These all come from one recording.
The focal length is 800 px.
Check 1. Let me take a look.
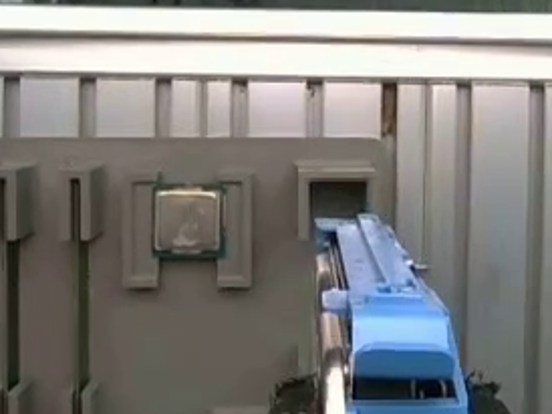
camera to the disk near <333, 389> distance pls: Estimated at 142 mm.
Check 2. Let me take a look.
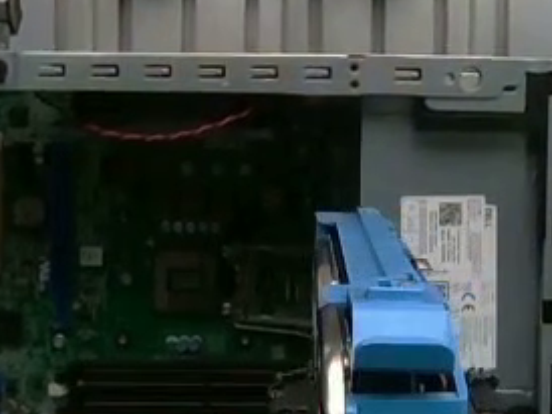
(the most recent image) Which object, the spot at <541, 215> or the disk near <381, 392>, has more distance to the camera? Looks like the spot at <541, 215>.
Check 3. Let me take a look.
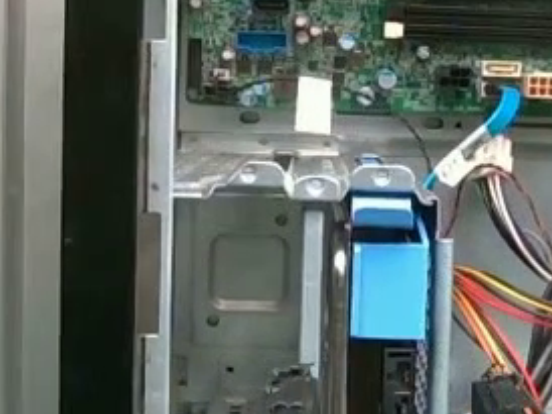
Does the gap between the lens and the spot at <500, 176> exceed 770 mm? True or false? false
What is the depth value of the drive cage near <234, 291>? The camera is 383 mm from the drive cage near <234, 291>.
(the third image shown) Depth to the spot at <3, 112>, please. That's 378 mm.
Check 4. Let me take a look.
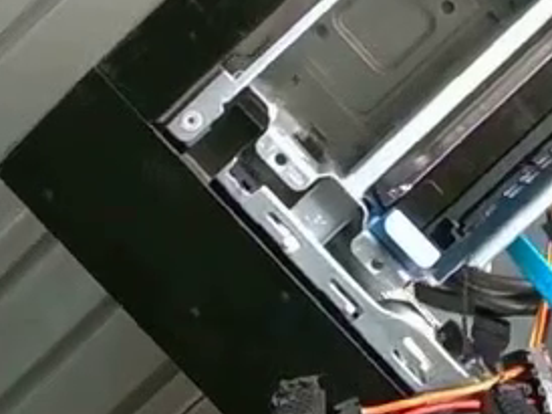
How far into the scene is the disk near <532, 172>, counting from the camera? About 206 mm from the camera.
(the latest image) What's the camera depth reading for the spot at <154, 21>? The camera is 183 mm from the spot at <154, 21>.
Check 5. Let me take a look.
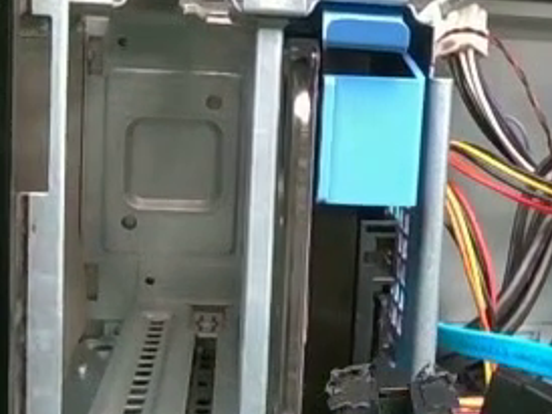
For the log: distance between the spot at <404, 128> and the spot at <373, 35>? I'd say 21 mm.
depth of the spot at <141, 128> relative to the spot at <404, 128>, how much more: 151 mm.
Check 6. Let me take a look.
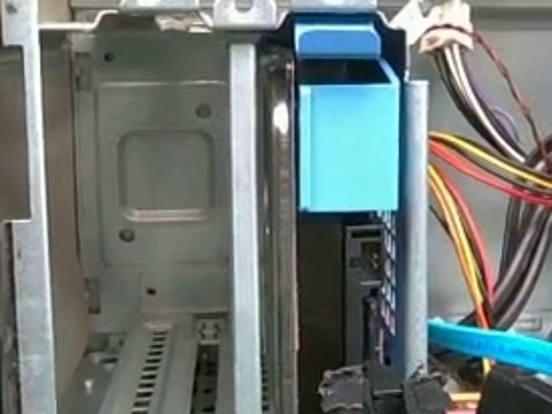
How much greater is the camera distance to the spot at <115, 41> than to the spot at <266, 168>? Roughly 133 mm.
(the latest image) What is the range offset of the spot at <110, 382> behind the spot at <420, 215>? 100 mm behind.
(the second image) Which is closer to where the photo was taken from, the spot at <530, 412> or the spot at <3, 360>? The spot at <530, 412> is the nearer one.
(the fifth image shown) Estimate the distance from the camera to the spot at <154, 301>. Approximately 323 mm.
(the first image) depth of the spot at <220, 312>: I'd say 423 mm.
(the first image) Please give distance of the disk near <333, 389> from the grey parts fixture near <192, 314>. I get 288 mm.
